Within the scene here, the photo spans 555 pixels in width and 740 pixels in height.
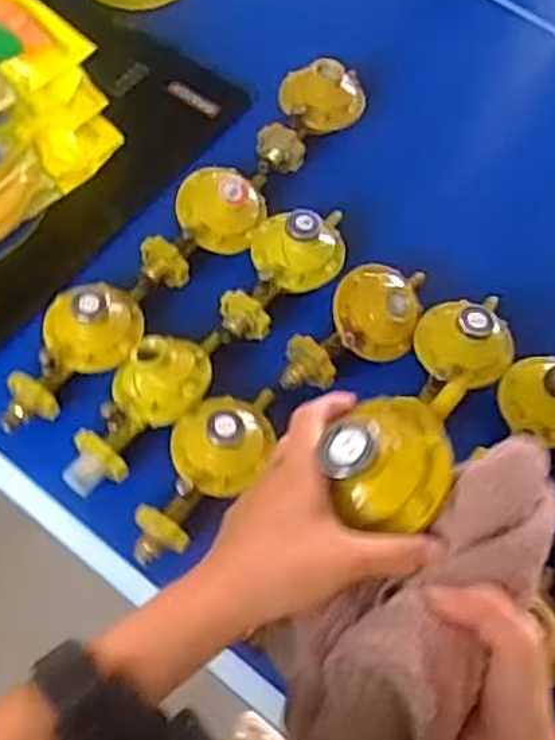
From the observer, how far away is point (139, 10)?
2.915 feet

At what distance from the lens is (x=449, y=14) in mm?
966

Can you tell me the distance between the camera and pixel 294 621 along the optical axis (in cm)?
38.5

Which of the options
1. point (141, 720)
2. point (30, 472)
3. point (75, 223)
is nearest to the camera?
point (141, 720)

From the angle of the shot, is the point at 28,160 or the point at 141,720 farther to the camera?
the point at 28,160

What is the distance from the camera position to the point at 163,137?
900 mm

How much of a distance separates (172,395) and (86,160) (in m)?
0.267

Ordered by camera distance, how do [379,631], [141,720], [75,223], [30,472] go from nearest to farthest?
1. [141,720]
2. [379,631]
3. [30,472]
4. [75,223]

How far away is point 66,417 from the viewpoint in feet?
2.168

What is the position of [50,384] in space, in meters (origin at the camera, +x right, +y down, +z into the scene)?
(-0.190, 0.013, 0.665)

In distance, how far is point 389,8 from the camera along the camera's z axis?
3.194ft

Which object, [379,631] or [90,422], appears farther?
[90,422]

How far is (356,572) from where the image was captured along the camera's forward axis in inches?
14.81

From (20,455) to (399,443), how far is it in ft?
1.177

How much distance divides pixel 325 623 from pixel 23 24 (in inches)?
23.04

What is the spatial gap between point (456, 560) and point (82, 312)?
39.0 centimetres

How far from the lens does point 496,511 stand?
392mm

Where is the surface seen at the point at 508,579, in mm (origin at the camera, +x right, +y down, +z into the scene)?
(113, 103, 391)

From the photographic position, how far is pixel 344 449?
395 mm

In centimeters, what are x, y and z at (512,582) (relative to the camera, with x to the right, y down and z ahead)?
(11.6, 10.5, 39.2)

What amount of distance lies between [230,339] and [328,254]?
0.381 feet

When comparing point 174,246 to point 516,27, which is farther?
point 516,27

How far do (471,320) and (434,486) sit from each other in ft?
0.959
